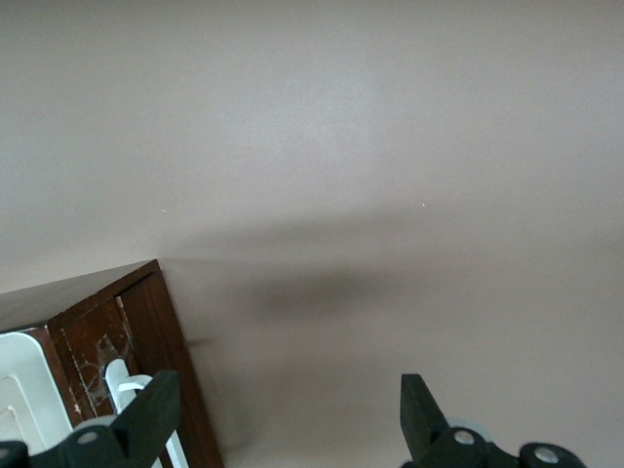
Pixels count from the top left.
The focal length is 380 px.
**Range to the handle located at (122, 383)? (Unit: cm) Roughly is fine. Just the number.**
35

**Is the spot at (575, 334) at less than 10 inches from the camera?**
No.

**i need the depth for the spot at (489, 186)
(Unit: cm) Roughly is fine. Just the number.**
48

